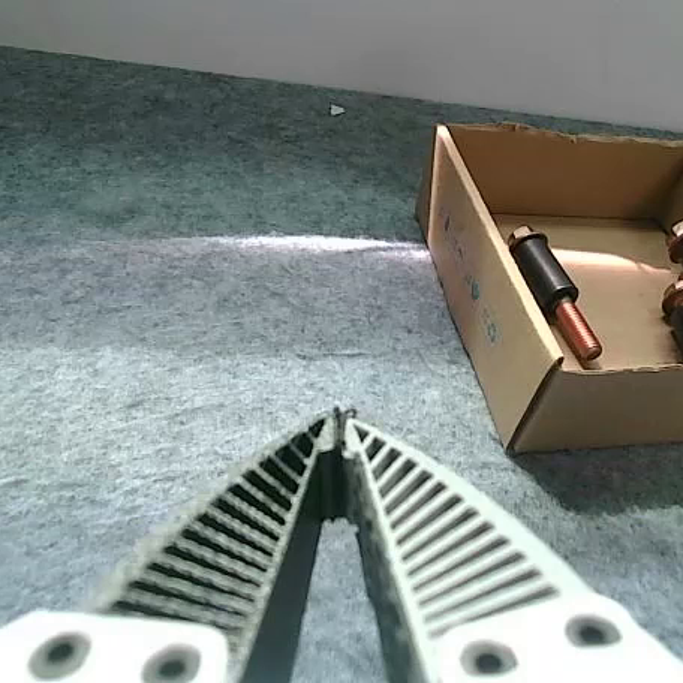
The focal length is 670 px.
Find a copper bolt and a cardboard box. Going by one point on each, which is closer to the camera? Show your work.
Copper bolt: pixel (571, 322), depth ≈ 29.2 cm
Cardboard box: pixel (604, 195), depth ≈ 36.7 cm
Comparison: 29.2 < 36.7
Closer: copper bolt
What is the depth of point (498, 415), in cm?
25.3
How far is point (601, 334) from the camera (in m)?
0.307
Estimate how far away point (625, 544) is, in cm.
23.2
